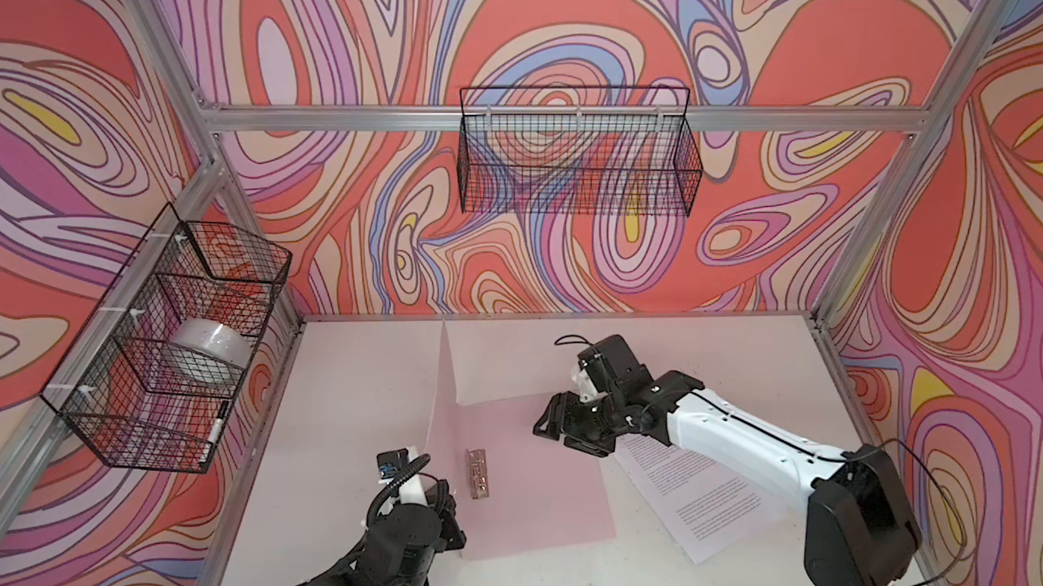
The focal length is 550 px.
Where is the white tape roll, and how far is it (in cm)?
(202, 348), 72.5 cm
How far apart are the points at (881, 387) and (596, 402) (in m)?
0.667
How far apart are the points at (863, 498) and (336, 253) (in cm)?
102.0
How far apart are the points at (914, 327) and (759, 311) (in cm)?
34.8
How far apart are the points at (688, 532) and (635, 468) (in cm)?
14.1
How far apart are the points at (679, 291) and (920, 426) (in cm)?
52.2
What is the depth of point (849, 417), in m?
1.081
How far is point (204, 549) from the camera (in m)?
0.938
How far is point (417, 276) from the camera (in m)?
1.200
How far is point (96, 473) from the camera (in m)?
0.711
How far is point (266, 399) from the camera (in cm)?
114.9
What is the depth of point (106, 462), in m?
0.685
